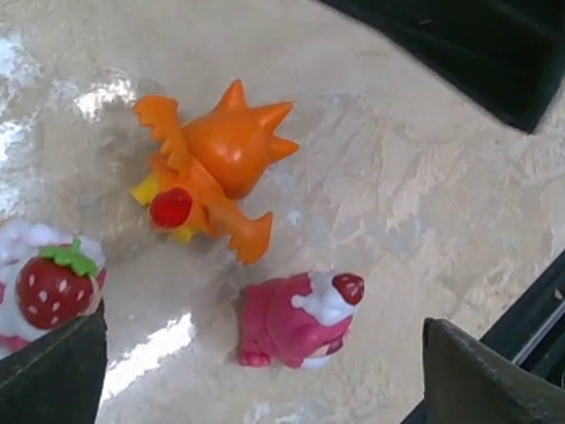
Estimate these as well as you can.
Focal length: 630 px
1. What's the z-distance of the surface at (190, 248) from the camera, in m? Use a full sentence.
The distance between the lens and the surface at (190, 248) is 0.274m.
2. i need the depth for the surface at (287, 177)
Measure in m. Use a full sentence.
Looking through the camera, the surface at (287, 177) is about 0.307m away.
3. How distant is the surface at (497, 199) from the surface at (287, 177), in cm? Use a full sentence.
The vector from the surface at (287, 177) to the surface at (497, 199) has a length of 15.6cm.
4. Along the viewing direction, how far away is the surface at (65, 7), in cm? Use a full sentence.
Along the camera's viewing axis, the surface at (65, 7) is 25.9cm out.
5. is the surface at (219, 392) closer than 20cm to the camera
No.
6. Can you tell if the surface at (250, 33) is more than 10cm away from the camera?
Yes.
